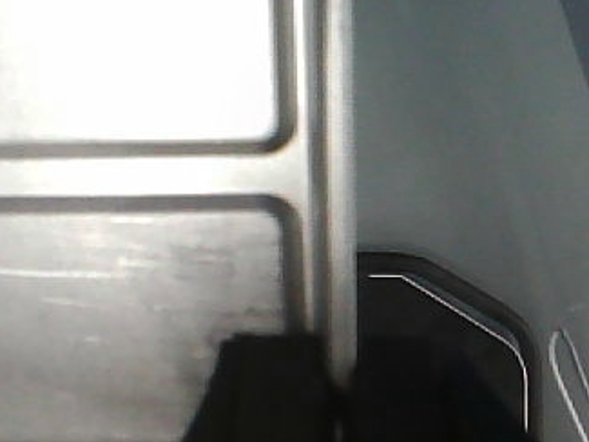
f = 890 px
1. How far away from the viewer does the spot at pixel (222, 209) sit? Measure in millimetres. Digits only.
124
2. Which one is deeper in the image, the spot at pixel (497, 424) or the spot at pixel (475, 162)?
spot at pixel (475, 162)
3. distance from camera to the spot at pixel (209, 176)? Measure in millimetres. Digits only.
123
